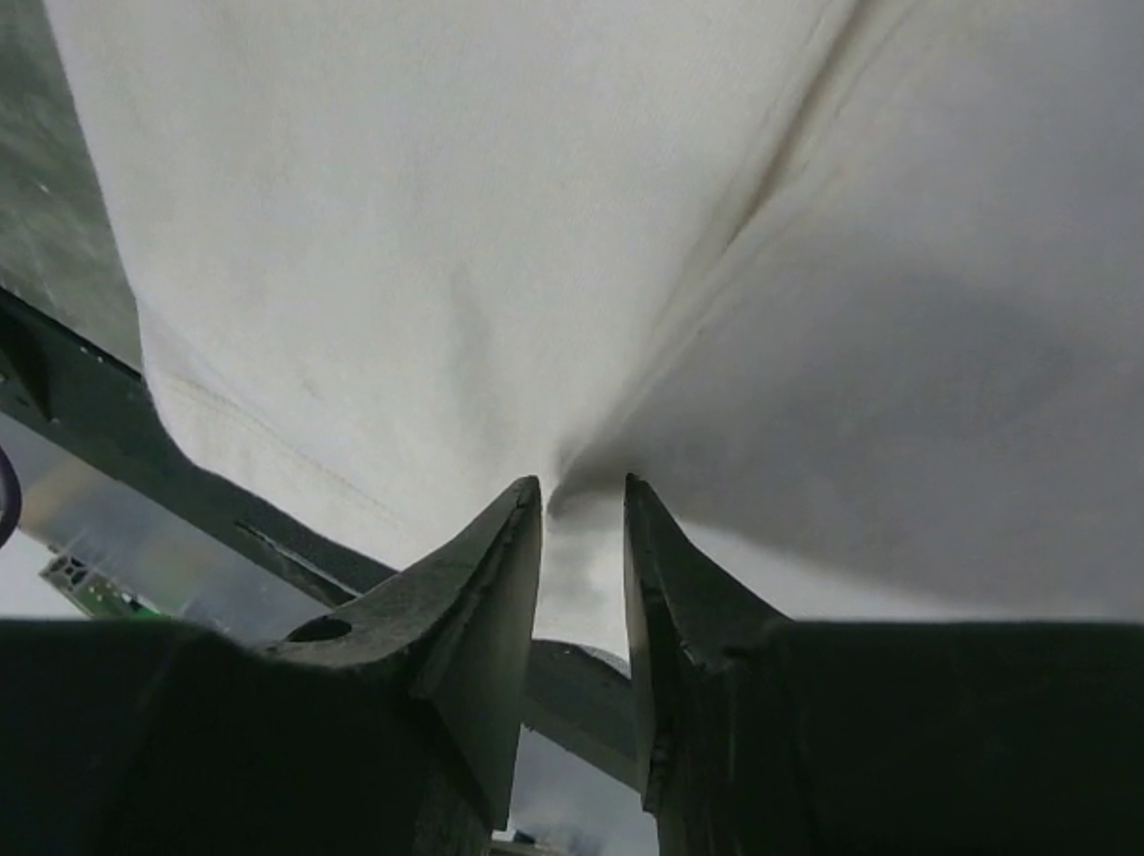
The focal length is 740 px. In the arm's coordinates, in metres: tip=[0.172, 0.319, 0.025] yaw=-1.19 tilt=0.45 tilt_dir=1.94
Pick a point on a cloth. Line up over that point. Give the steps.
Cloth: at (806, 241)
Where the gripper would land: (597, 466)
Gap right in the picture ≈ 0.029 m
Gap up in the picture ≈ 0.062 m
Picture right, in the arm's axes = (cos(yaw), sin(yaw)) = (cos(-1.19), sin(-1.19)) = (0.372, -0.928)
Picture up, in the arm's axes = (-sin(yaw), cos(yaw)) = (0.928, 0.372)
Move = gap right × picture right + gap up × picture up = 0.029 × (0.372, -0.928) + 0.062 × (0.928, 0.372) = (0.068, -0.004) m
New position = tip + move = (0.172, 0.319) + (0.068, -0.004) = (0.240, 0.315) m
Length of the move = √(0.068² + (-0.004)²) = 0.068 m
Lined up before the move (within 0.02 m)? 0.068 ≥ 0.02, so no
